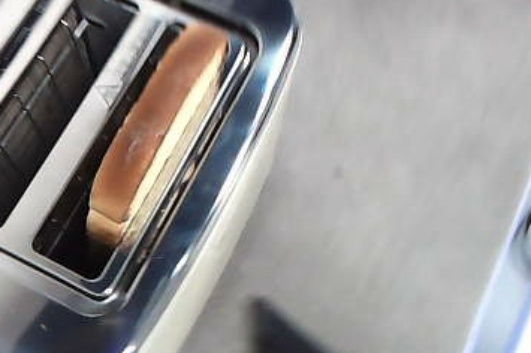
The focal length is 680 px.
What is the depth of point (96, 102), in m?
0.356
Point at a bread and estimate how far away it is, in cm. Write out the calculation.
Pixel: (165, 118)
Endpoints: (97, 240), (214, 27)
Size in the image = √((214 − 97)² + (240 − 27)²) = 243 px
Actual size ≈ 11.9 cm
Depth = focal length × actual size / size in the image = 680 × 11.9 / 243 = 33.3 cm
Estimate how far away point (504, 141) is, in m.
0.528
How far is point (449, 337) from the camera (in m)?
0.476
